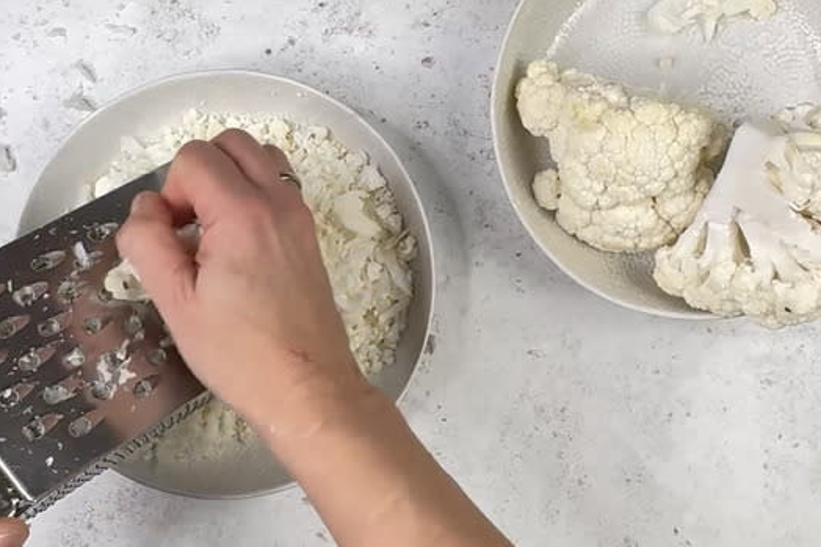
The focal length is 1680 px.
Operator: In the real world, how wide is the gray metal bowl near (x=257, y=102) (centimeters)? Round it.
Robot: around 21 centimeters
